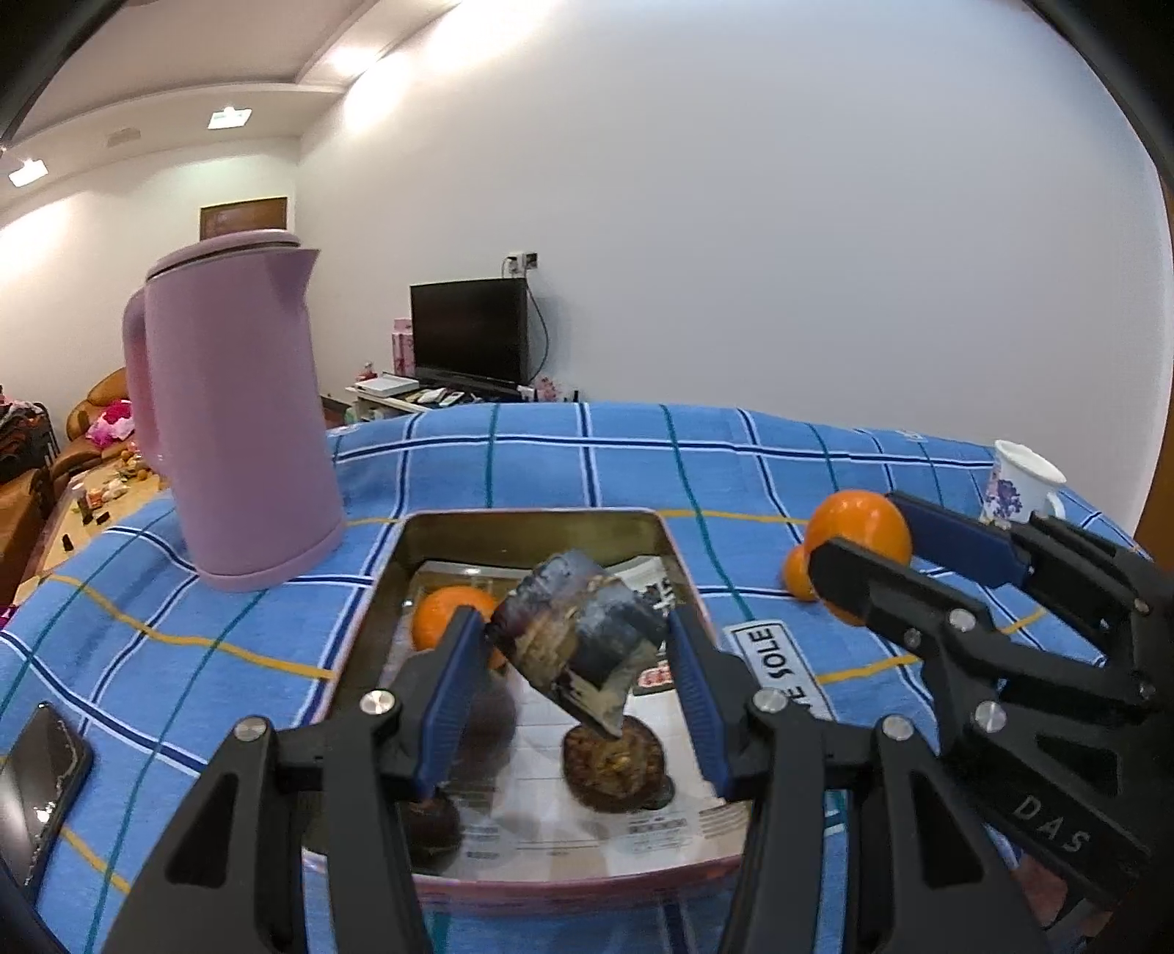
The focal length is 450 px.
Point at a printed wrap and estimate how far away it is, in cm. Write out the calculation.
Pixel: (588, 624)
Endpoints: (513, 590), (638, 676)
Span in the image = sqrt((638 - 513)^2 + (676 - 590)^2) = 152 px
Actual span ≈ 3.8 cm
Depth = focal length * actual span / span in the image = 450 * 3.8 / 152 = 11.2 cm
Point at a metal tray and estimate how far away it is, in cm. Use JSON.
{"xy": [529, 519], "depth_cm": 25.8}
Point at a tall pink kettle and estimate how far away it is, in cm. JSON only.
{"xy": [235, 412], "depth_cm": 20.6}
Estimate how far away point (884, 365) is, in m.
1.024
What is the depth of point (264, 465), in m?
0.230
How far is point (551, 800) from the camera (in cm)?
14.4
